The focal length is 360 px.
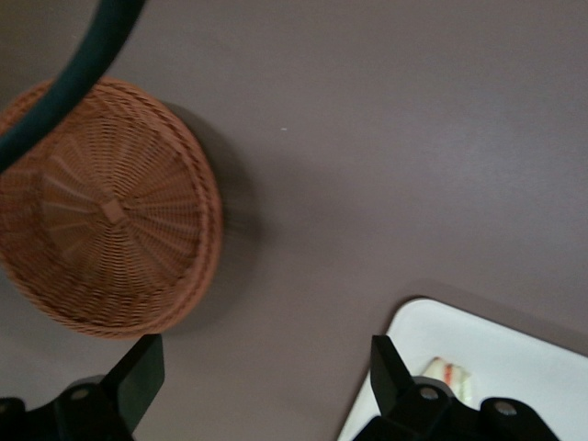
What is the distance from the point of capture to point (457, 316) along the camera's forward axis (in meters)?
0.396

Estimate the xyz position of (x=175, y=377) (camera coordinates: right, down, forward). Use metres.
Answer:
(-0.164, 0.205, 0.479)

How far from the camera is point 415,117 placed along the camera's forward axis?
14.34 inches

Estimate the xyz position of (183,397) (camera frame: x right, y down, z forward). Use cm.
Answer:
(-15.5, 23.5, 48.4)

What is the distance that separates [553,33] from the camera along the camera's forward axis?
331 mm

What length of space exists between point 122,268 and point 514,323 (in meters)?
0.462

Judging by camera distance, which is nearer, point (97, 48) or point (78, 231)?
point (97, 48)

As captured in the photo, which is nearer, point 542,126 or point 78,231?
point 542,126

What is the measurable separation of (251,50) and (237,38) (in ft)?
0.066

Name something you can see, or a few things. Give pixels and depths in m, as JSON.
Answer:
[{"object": "sandwich", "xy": [450, 375], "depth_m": 0.405}, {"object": "basket", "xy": [110, 212], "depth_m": 0.424}]

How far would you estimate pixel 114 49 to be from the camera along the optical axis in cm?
14.5

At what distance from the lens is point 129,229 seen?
42.6cm

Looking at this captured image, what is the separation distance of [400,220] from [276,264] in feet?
0.493

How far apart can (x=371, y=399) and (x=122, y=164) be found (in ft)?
1.331

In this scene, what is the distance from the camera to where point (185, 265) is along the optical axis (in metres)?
0.424

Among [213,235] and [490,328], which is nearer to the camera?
[213,235]

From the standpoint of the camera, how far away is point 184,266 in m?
0.424

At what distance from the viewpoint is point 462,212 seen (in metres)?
0.376
